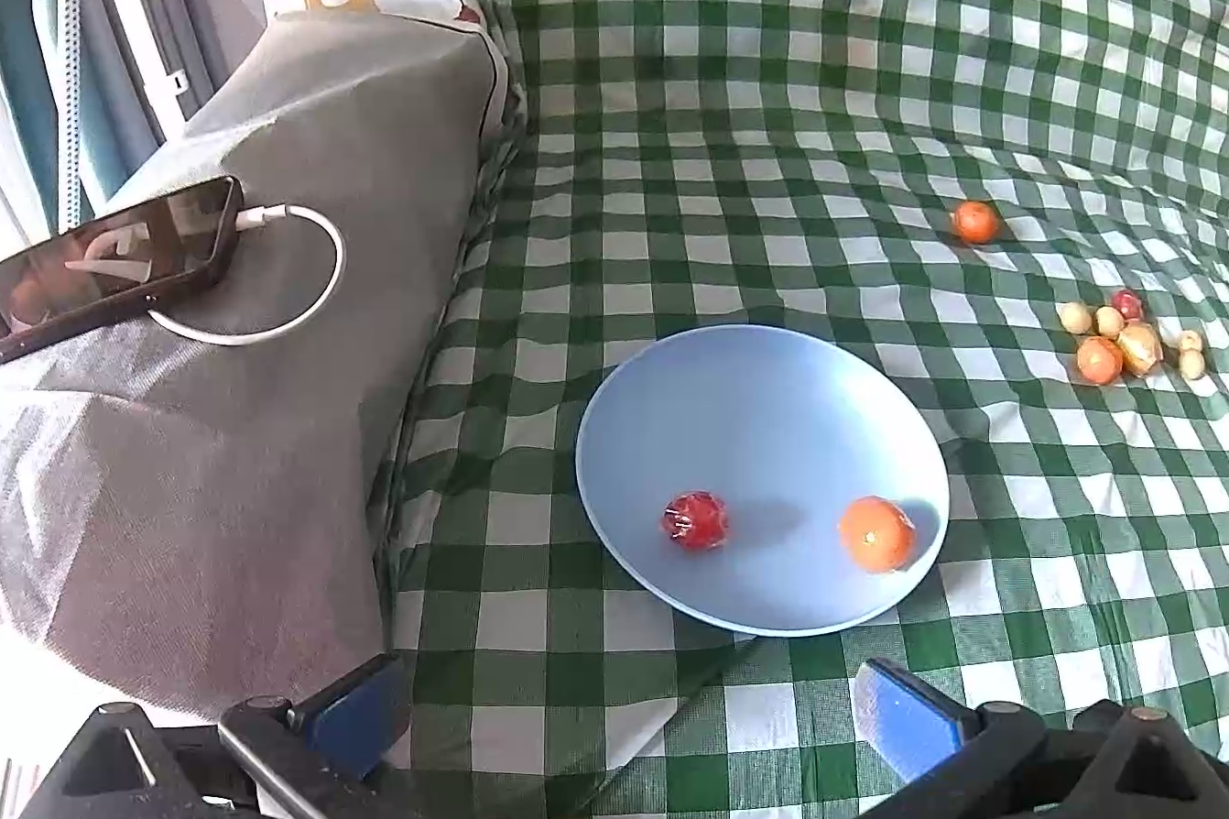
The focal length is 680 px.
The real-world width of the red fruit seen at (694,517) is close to 30mm.
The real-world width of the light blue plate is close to 192mm.
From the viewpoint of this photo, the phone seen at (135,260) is 214mm away.
